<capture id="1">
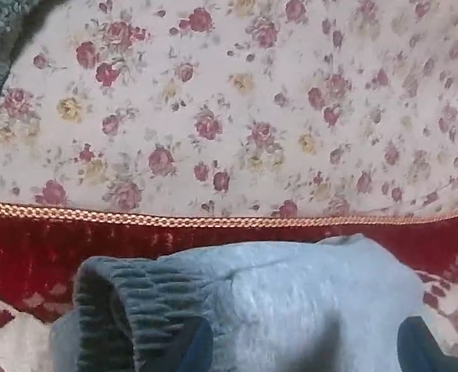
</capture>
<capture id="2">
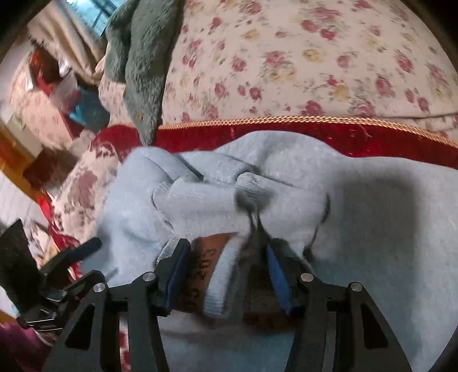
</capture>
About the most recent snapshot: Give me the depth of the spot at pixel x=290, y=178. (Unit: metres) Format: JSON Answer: {"result_m": 0.131}
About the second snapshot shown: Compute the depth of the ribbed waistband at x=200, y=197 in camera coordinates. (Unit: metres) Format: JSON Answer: {"result_m": 0.109}
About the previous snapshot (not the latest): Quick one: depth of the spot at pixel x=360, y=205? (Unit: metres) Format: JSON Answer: {"result_m": 0.461}
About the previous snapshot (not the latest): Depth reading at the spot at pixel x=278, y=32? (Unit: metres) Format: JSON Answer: {"result_m": 0.376}
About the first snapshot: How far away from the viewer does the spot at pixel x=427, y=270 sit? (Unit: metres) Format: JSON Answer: {"result_m": 0.465}
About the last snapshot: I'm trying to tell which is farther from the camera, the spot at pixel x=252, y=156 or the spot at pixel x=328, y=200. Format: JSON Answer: {"result": "spot at pixel x=252, y=156"}
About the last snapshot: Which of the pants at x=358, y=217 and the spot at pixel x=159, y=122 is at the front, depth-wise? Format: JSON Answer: {"result": "pants at x=358, y=217"}
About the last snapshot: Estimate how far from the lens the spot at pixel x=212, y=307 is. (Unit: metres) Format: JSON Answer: {"result_m": 0.077}
